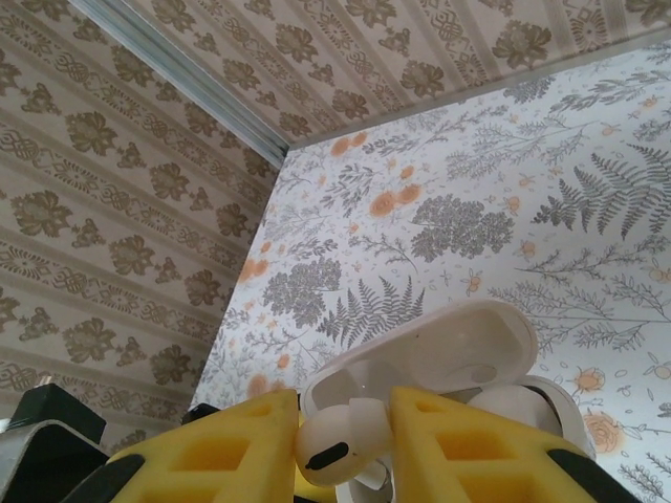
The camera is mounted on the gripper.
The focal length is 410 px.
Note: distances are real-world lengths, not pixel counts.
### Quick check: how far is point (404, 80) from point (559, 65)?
Roughly 0.211 m in a straight line.

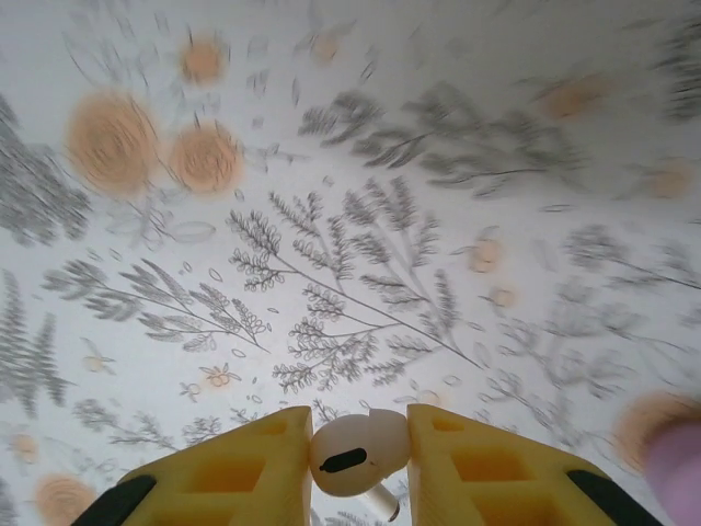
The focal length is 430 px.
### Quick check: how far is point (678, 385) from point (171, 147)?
Roughly 0.228 m in a straight line.

